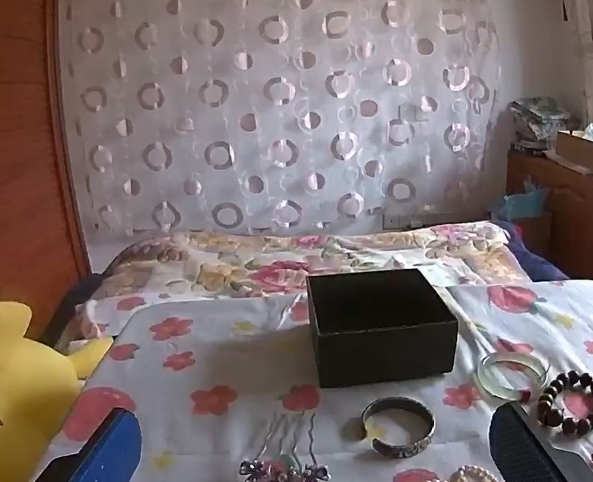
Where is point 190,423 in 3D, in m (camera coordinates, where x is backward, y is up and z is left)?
(-0.334, -0.152, 0.092)

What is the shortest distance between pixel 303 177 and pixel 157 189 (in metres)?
0.774

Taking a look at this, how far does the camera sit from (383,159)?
7.314ft

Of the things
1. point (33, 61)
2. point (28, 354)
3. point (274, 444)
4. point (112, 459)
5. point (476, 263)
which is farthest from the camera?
point (476, 263)

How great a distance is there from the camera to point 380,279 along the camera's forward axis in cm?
47.0

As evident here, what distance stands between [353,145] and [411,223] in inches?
21.01

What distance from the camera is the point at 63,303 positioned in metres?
1.124

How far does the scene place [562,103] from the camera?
6.779 ft

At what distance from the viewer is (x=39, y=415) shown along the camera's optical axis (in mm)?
541

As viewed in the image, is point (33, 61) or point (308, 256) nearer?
point (33, 61)

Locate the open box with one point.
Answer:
(381, 325)

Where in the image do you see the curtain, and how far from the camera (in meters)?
[281,90], 2.090 meters

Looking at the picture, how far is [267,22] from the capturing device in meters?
1.971

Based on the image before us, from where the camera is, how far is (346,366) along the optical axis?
362 millimetres

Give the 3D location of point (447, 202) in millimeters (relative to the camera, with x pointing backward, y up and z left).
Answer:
(-2281, 223, -832)

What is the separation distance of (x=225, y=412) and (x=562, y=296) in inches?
17.97

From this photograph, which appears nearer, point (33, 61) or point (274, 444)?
point (274, 444)

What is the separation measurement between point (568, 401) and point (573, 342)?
11.2 centimetres

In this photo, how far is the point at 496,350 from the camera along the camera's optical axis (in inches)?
15.85
